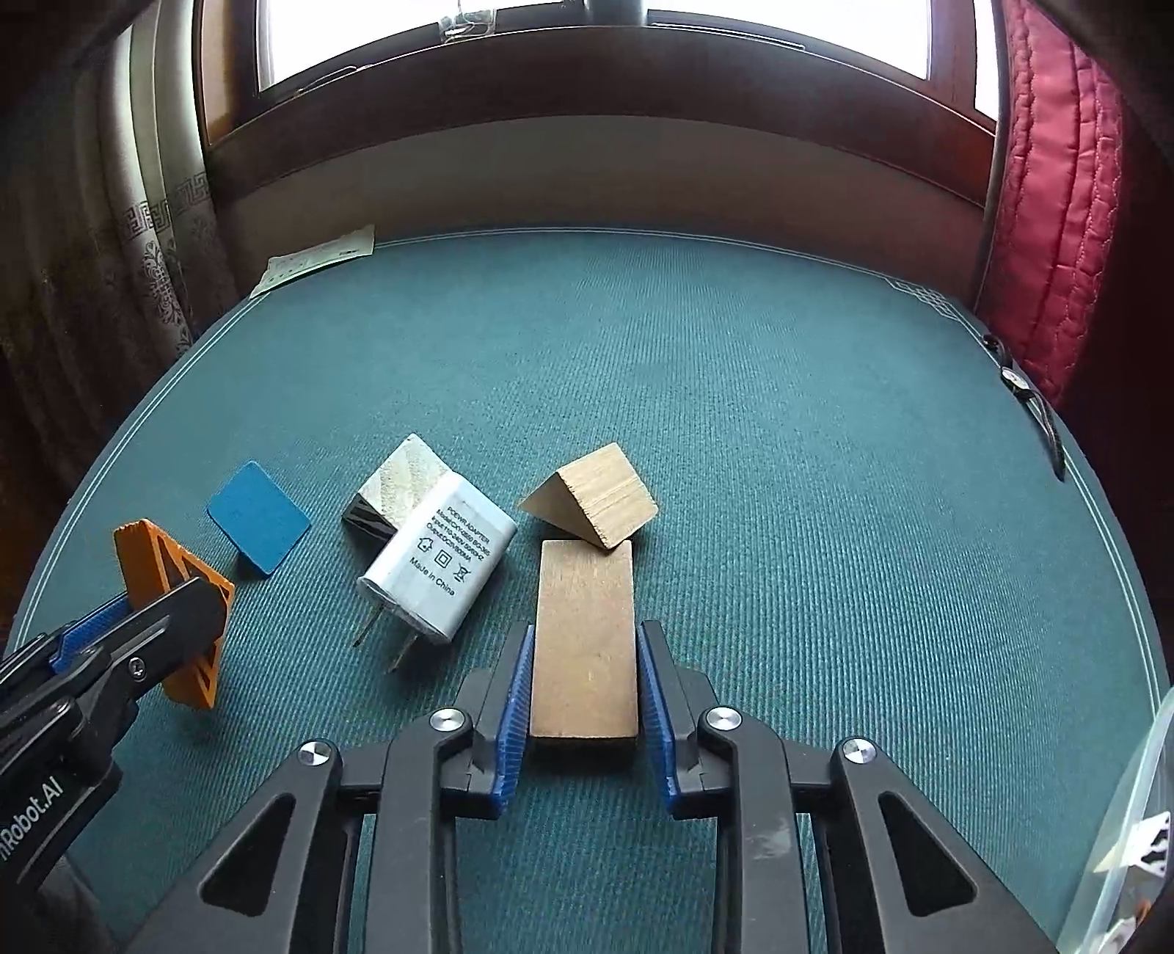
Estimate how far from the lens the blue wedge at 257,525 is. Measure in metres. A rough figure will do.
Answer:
The camera is 0.14 m from the blue wedge at 257,525.
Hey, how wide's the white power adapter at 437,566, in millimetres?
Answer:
Around 29 mm, I'd say.
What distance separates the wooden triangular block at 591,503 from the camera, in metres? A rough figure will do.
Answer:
I'd say 0.13 m.
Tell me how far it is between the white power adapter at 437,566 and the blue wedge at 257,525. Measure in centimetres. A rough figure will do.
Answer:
My estimate is 9 cm.
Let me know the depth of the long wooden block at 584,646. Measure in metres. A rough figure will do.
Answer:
The long wooden block at 584,646 sits about 0.11 m away.
